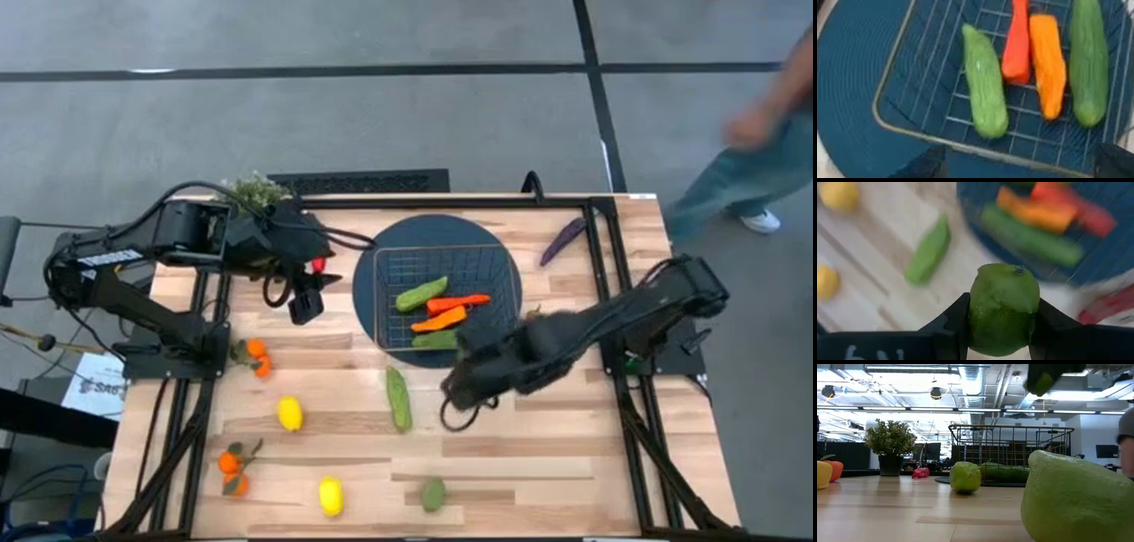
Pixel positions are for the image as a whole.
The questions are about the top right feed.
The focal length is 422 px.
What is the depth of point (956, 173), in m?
0.445
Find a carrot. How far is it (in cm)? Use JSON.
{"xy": [1047, 64], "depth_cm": 45.3}
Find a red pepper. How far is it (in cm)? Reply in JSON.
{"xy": [1016, 29], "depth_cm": 47.1}
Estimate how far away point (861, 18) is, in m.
0.527
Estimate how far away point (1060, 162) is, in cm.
44.0
